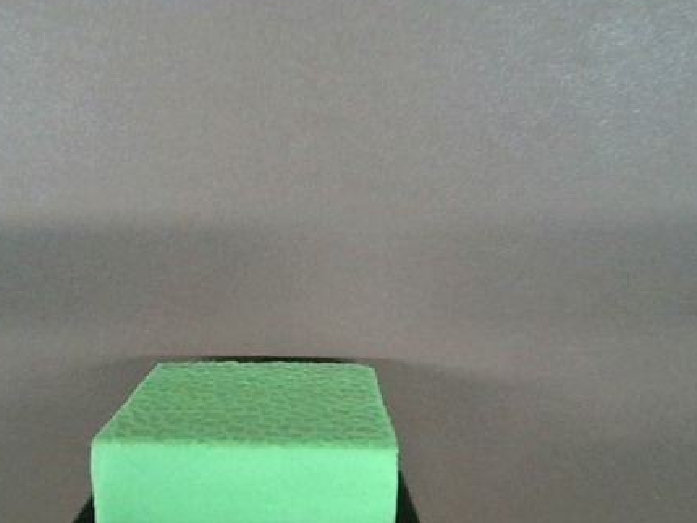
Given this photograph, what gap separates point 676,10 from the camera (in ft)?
0.577

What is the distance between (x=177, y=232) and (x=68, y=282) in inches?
1.44

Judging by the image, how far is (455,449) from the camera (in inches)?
7.72

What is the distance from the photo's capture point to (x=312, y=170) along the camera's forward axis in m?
0.181

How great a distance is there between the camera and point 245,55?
0.572 feet

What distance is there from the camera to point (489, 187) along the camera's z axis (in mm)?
183

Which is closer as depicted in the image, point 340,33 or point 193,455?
point 193,455

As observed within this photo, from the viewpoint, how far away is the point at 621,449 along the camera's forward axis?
7.76 inches

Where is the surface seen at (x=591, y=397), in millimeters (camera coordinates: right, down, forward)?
(73, 41, 194)

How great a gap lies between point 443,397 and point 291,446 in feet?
0.268

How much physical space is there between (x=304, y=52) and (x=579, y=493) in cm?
15.7

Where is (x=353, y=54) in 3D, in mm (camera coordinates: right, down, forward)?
(1, -58, 176)

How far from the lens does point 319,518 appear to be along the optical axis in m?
0.122

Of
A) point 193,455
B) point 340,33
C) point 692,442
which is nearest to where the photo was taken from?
point 193,455

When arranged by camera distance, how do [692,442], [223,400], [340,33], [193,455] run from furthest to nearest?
[692,442], [340,33], [223,400], [193,455]

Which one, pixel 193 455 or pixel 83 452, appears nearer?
pixel 193 455

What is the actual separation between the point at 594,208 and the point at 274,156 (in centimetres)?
9.3

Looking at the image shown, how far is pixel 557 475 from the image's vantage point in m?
0.198

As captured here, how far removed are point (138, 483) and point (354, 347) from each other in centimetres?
8.4

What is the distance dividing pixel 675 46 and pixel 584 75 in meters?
0.025

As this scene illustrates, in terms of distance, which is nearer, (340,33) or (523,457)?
(340,33)

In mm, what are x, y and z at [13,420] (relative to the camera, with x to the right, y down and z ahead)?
(-106, 50, 188)

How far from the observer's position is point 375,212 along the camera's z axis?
7.21 inches
